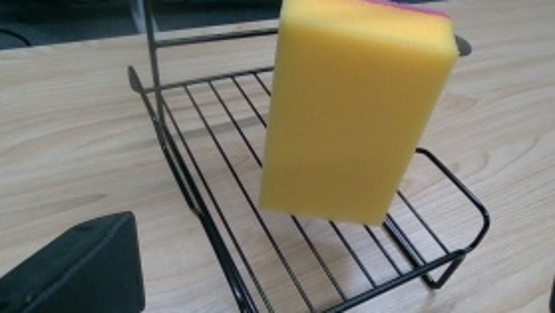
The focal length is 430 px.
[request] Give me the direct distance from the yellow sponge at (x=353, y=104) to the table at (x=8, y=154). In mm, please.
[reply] 234
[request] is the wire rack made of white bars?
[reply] No, the rack's bars are black.
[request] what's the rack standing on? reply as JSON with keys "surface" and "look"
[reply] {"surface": "tabletop", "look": "light wood grain"}
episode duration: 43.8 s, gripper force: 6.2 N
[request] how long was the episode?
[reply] 43.8 s
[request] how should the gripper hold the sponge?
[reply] gently, it's soft and squashes easily
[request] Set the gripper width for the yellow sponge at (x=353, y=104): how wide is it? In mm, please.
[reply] 67
